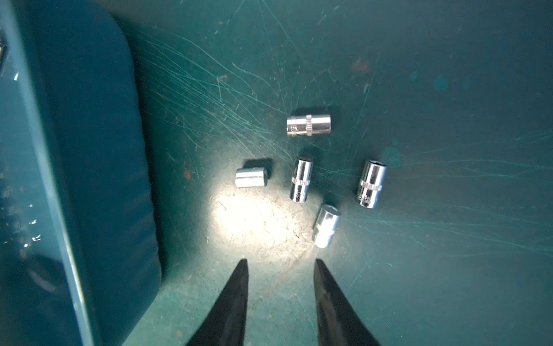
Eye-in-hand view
Am I to the right of the shiny metal socket at (371,180), meaning I should slide left? No
Please estimate how far the shiny metal socket at (371,180) lies ahead of the gripper tips along its pointing axis. Roughly 1.5 in ahead of the tips.
Should the arm shift up or down, in the image from its camera, to be aimed at the shiny metal socket at (371,180)? Up, in its own frame.
